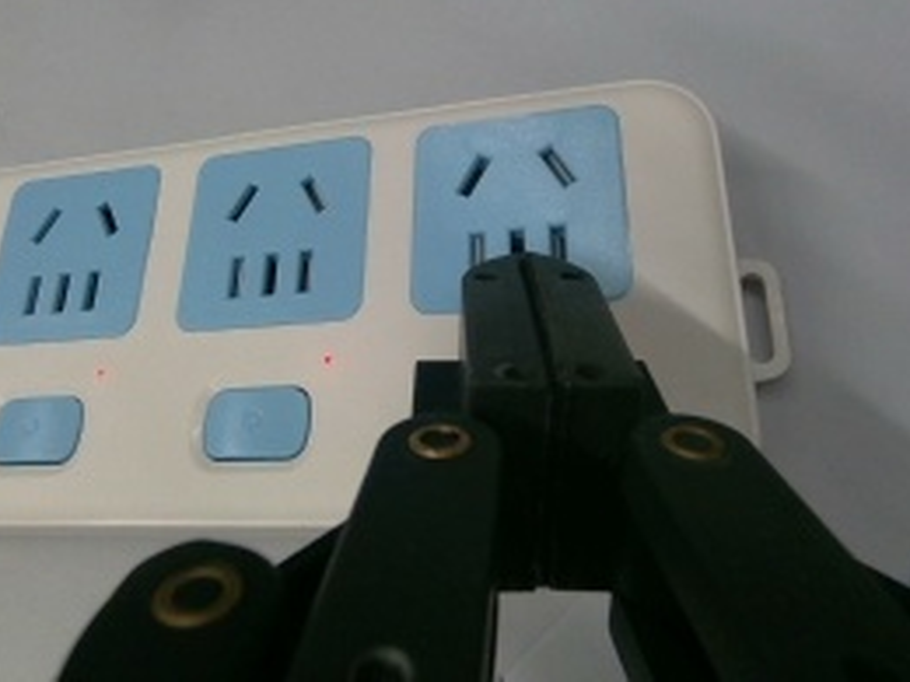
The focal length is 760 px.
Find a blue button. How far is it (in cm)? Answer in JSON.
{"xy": [257, 428], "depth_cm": 11.9}
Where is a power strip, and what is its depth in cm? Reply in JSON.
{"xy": [152, 320], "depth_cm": 13.1}
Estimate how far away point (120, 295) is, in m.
0.135
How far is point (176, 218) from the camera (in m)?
0.138
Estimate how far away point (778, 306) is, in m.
0.131
